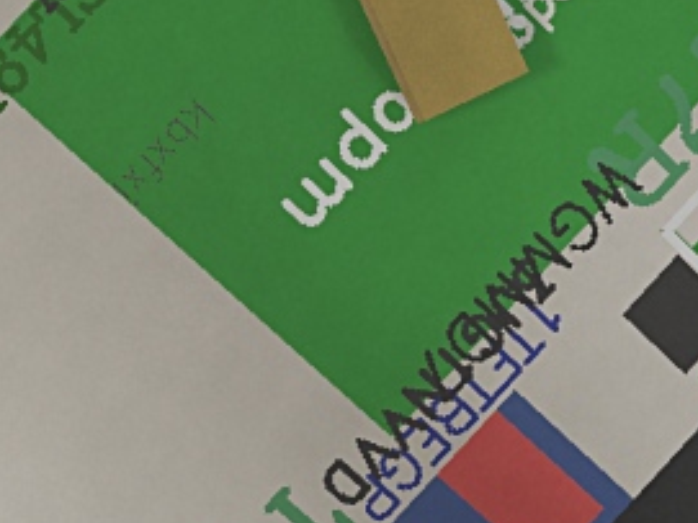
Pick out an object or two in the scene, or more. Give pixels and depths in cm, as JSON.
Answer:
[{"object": "block", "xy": [439, 24], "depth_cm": 26.7}]

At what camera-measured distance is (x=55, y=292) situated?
287mm

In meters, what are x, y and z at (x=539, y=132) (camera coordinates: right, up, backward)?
(0.052, 0.035, -0.290)

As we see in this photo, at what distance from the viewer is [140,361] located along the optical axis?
0.290 metres

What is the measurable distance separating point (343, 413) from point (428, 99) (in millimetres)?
89

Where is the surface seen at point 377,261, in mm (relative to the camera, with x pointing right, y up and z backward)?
(8, 0, -291)

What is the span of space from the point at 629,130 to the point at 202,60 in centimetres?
11.8

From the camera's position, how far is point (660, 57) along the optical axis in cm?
29.0

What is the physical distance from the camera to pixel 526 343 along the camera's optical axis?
0.972ft

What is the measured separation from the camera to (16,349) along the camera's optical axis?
288 mm

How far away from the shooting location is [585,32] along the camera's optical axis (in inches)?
11.34

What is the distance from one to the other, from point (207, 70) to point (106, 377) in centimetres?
8.6

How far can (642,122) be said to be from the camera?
11.49 inches

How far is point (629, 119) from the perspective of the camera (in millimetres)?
291
